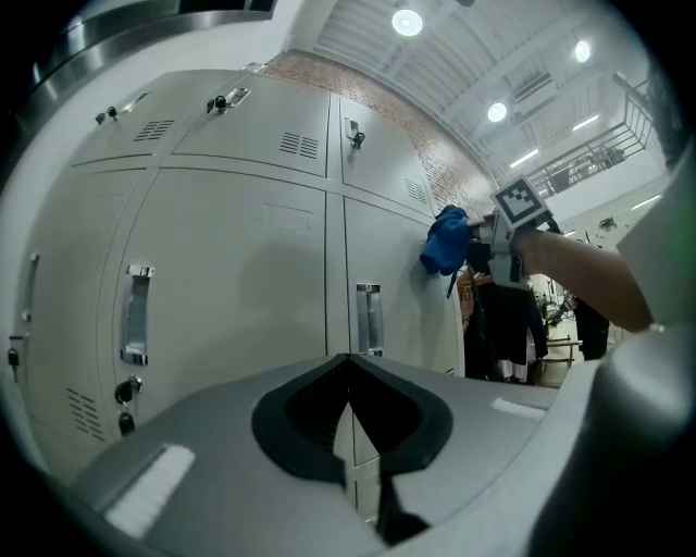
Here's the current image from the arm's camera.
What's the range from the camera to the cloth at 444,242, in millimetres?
258 millimetres from the camera.
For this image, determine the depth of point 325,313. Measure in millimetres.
Its depth is about 198 millimetres.
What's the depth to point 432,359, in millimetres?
Maybe 261 millimetres.
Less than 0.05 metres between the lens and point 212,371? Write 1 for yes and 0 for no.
0
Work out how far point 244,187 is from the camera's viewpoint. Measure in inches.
About 7.3 inches from the camera.
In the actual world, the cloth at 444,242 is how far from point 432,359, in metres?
Roughly 0.211 metres in a straight line.
